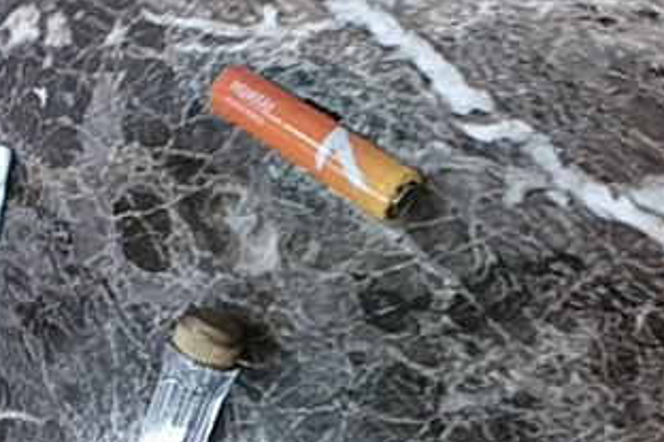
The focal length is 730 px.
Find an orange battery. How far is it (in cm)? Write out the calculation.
Position in the image: (290, 126)
Edge pixels: (297, 165), (329, 115)
Size in pixels = √((329 − 297)² + (165 − 115)²) = 59 px
True size ≈ 1.0 cm
Distance = focal length × true size / size in pixels = 730 × 1.0 / 59 = 12.4 cm
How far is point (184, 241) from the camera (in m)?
0.144
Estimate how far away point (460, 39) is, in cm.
12.4
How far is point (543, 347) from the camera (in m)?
0.120
